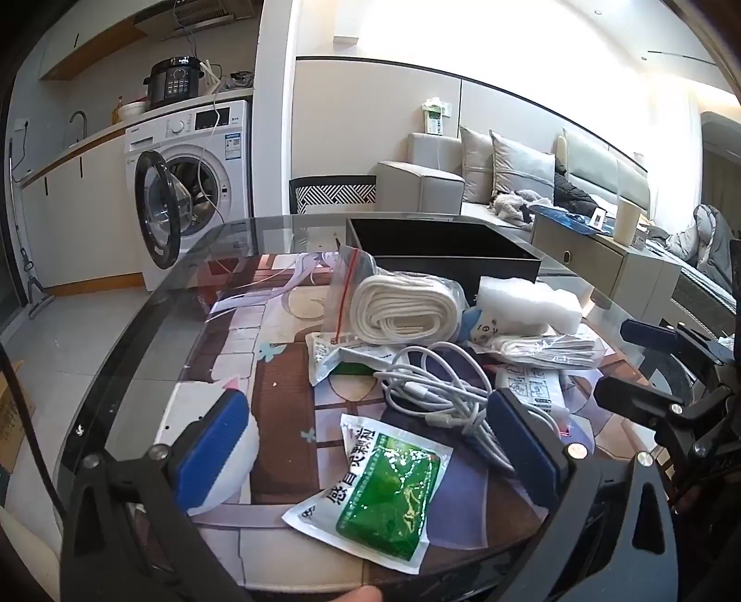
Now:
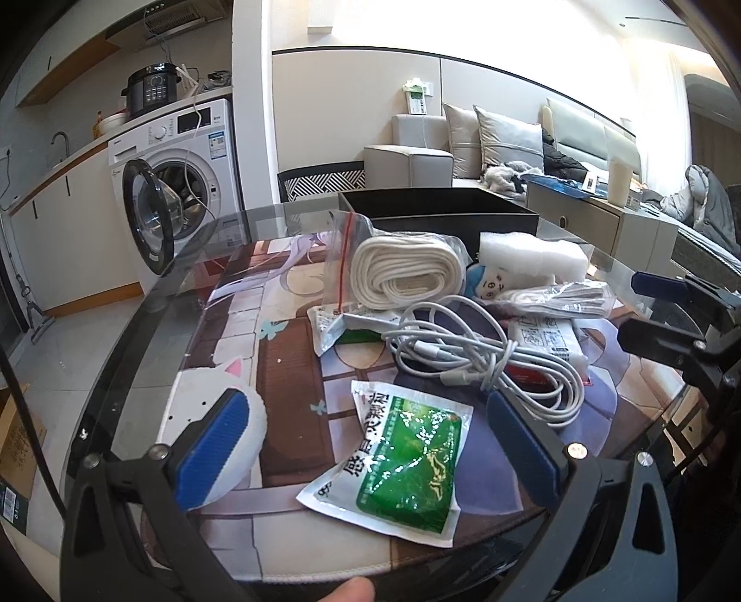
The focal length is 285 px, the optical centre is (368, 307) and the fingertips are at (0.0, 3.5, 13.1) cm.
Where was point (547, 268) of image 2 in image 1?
[541, 318]
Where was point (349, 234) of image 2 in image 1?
[353, 268]
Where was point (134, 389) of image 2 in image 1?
[132, 387]
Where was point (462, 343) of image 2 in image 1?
[448, 390]
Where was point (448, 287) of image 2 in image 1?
[444, 329]
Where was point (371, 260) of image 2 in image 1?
[372, 297]
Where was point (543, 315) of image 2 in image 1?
[531, 365]
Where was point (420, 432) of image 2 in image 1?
[400, 469]
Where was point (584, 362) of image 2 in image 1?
[565, 413]
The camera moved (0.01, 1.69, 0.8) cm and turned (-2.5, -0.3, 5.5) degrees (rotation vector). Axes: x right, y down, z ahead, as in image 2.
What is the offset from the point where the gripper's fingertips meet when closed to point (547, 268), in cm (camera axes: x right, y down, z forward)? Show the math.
Same point in image 1: (541, 318)
Lens distortion: too large to triangulate
Depth ≈ 19.0 cm
Right of the camera ≈ 14.0 cm
Down from the camera ≈ -3.1 cm
Offset = (right, down, depth) − fingertips = (14.0, -3.1, 19.0) − (0.0, 3.5, 13.1) = (14.0, -6.6, 5.9) cm
Is that point where the fingertips would close? no
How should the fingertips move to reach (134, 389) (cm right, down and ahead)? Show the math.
Same point in image 1: (132, 387)
Lens distortion: large, but it has little effect on this depth
With the camera's turn undone = (132, 387) rotated by (2.5, 0.3, -5.5) degrees = (145, 395)
Disparity in x = 145 − 134 = 11 px
Pixels from centre = 145 − 368 = -223 px
Depth = (focal length × move right − pixels from centre × move ahead) / disparity = (285 × 0.01 − (-223) × 0.8) / 11 = (2.85 − (-178.4)) / 11 = 181.25 / 11 = 16.5 cm
Right of the camera ≈ -19.0 cm
Down from the camera ≈ 6.6 cm
Offset = (right, down, depth) − fingertips = (-19.0, 6.6, 16.5) − (0.0, 3.5, 13.1) = (-19.0, 3.1, 3.4) cm
Is that point where the fingertips would close? no
